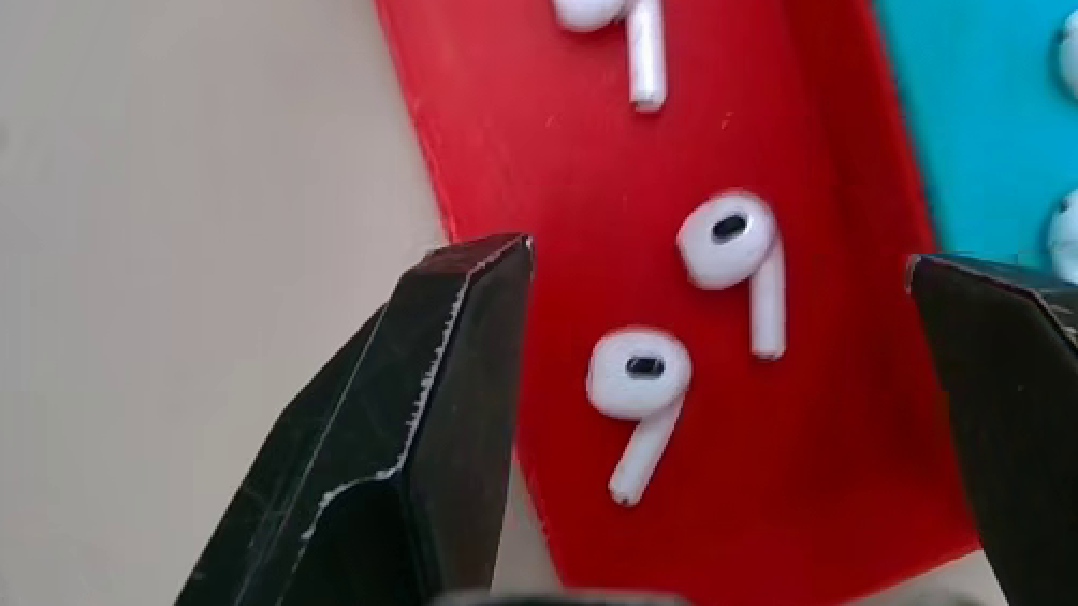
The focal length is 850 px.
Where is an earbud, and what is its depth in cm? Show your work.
Pixel: (729, 235)
Opposite edges: (713, 198), (773, 357)
Size in pixels = sqrt((773 - 713)^2 + (357 - 198)^2) = 170 px
Actual size ≈ 3.0 cm
Distance from the camera = focal length * actual size / size in pixels = 850 * 3.0 / 170 = 15.0 cm
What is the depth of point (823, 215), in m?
0.155
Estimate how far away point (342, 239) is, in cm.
14.3
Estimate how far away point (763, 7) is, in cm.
15.4
